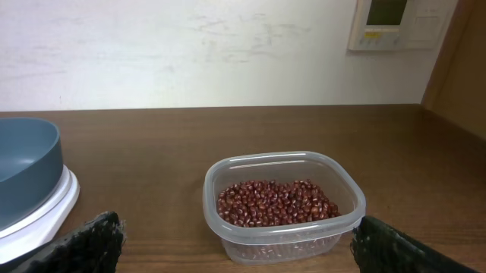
left or right to line up w/ the bowl at (282, 170)? Answer: right
Report fingertip-to-white scale at (33, 231) range. [inches] Digits only. Answer: 11
how far forward must the claw go to be level with the bowl at (282, 170)
[inches] Digits only. Answer: 8
